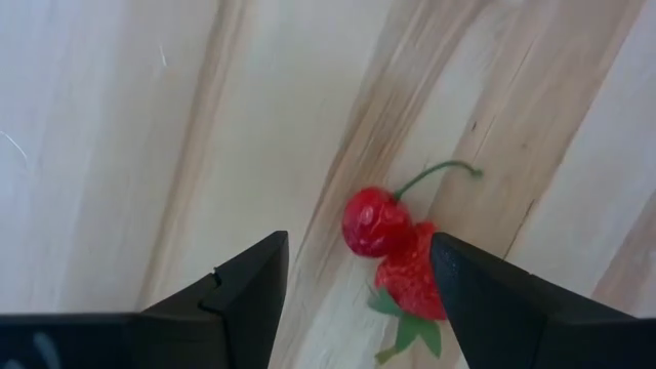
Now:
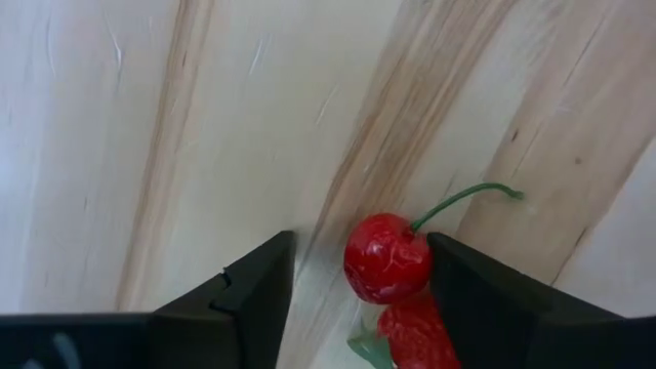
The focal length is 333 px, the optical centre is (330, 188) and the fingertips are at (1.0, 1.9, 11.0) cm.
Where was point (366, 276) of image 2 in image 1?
[359, 235]
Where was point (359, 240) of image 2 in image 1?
[354, 205]
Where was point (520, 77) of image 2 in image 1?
[476, 80]
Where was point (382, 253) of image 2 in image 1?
[372, 213]
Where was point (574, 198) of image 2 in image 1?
[522, 176]
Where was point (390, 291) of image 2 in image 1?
[378, 243]
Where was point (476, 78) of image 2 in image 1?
[443, 81]
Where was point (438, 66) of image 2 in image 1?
[413, 72]
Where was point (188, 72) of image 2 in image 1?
[217, 78]
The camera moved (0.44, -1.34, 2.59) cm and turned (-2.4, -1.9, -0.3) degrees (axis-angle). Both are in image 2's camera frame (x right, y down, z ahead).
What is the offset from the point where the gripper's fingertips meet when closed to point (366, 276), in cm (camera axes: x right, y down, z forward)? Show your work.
In image 1: (359, 235)
Lens distortion: small
Corrected for the turn = (359, 235) rotated by (2.4, 1.9, 0.3) degrees = (370, 221)
Shift in y = 221 - 276 = -55 px
Pixels from centre = 221 - 188 = 33 px
Depth = (focal length * move down - pixels from centre * move ahead) / shift = (333 * (-1.34) - 33 * 2.59) / (-55) = (-446.22 - 85.47) / (-55) = -531.69 / (-55) = 9.7 cm
Right of the camera = (x - centre x) * depth / focal length = (366 - 330) * 9.7 / 333 = 1.0 cm
Down from the camera = (y - centre y) * depth / focal length = (276 - 188) * 9.7 / 333 = 2.6 cm
Offset = (right, down, depth) - fingertips = (1.0, 2.6, 9.7) - (1.0, 1.9, 11.0) = (0.0, 0.7, -1.3) cm
Between the fingers? yes
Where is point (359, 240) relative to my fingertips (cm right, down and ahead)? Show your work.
In image 1: (354, 205)
Lens distortion: small
Corrected for the turn = (354, 205) rotated by (2.4, 1.9, 0.3) degrees = (365, 191)
Shift in y = 191 - 240 = -49 px
Pixels from centre = 191 - 188 = 3 px
Depth = (focal length * move down - pixels from centre * move ahead) / shift = (333 * (-1.34) - 3 * 2.59) / (-49) = (-446.22 - 7.77) / (-49) = -453.99 / (-49) = 9.3 cm
Right of the camera = (x - centre x) * depth / focal length = (359 - 330) * 9.3 / 333 = 0.8 cm
Down from the camera = (y - centre y) * depth / focal length = (240 - 188) * 9.3 / 333 = 1.5 cm
Offset = (right, down, depth) - fingertips = (0.8, 1.5, 9.3) - (1.0, 1.9, 11.0) = (-0.2, -0.4, -1.7) cm
Between the fingers? maybe
